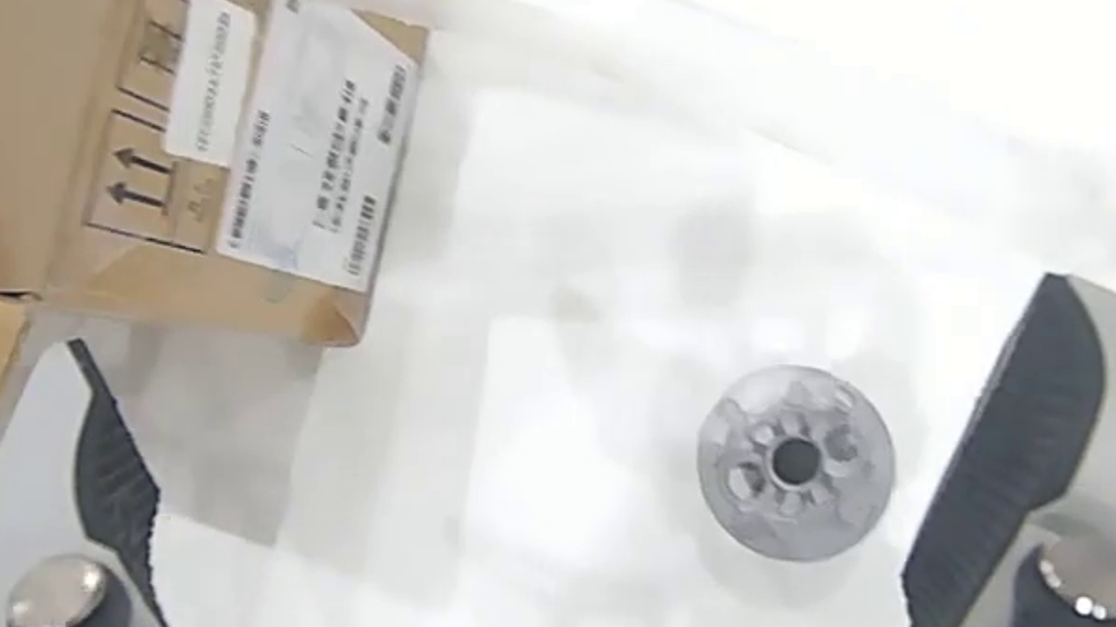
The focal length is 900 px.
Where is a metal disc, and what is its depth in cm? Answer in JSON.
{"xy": [792, 449], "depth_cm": 27.5}
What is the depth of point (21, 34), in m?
0.196
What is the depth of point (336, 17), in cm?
33.0
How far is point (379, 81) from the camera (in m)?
0.363
